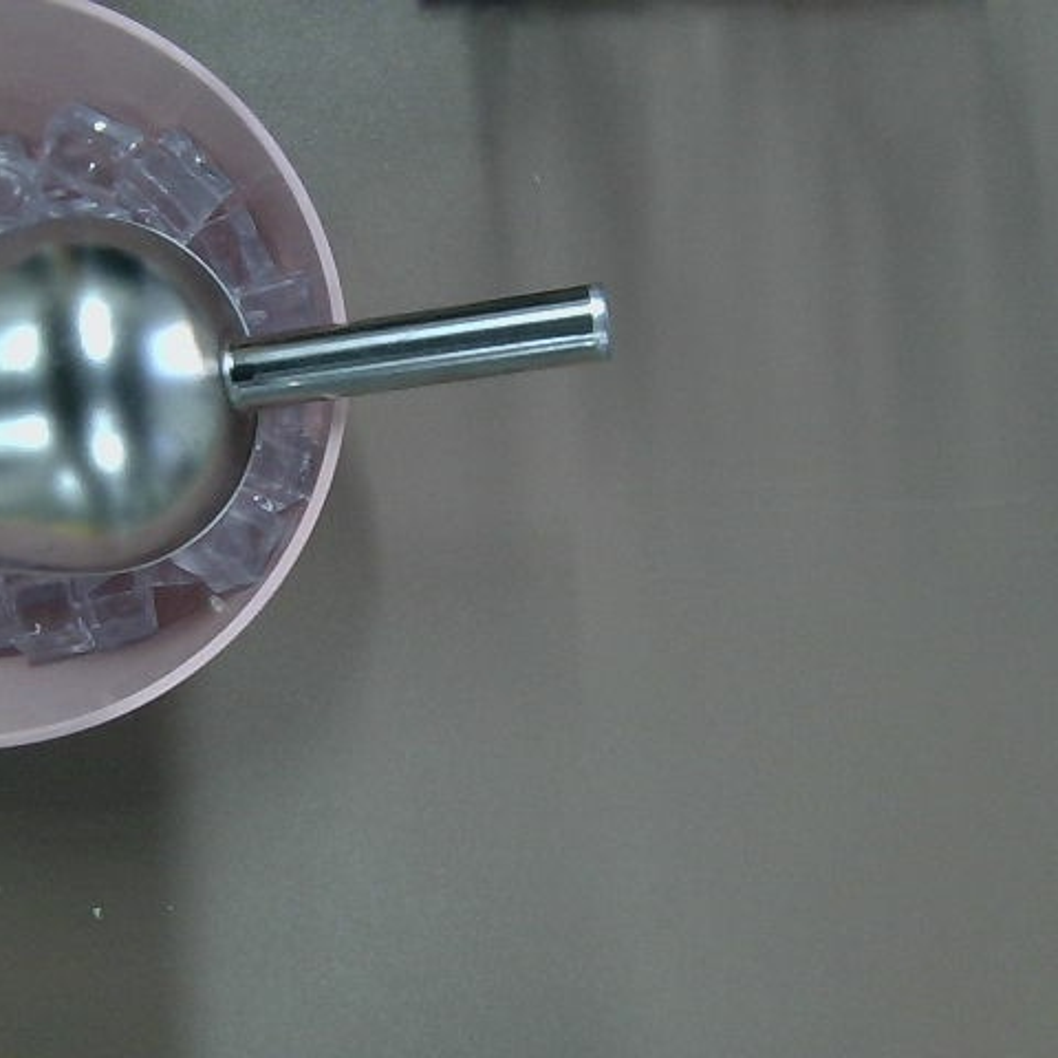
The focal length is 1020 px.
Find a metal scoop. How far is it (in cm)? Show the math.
Position in the image: (31, 397)
Edges: (171, 243), (171, 549)
Apparent span = 549 - 243 = 306 px
True span: about 7.8 cm
Distance = focal length * true span / apparent span = 1020 * 7.8 / 306 = 26.0 cm
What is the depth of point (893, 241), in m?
0.377
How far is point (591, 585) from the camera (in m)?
0.373
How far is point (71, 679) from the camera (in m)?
0.299
